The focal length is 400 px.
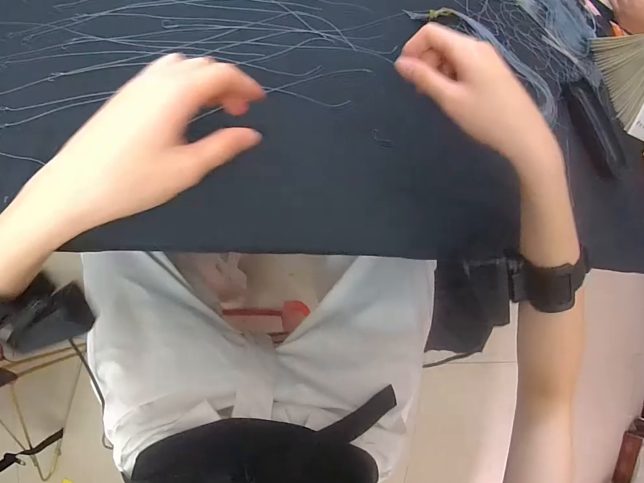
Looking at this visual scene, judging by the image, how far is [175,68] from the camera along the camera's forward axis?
189 millimetres

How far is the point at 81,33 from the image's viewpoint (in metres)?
0.28

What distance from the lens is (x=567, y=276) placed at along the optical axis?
0.813 feet

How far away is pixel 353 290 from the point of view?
1.719 ft

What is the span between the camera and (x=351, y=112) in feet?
1.03

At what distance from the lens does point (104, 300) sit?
1.418 feet

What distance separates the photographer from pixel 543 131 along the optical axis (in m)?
0.23

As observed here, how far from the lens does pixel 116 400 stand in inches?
15.53

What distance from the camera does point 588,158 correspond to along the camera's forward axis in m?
0.36
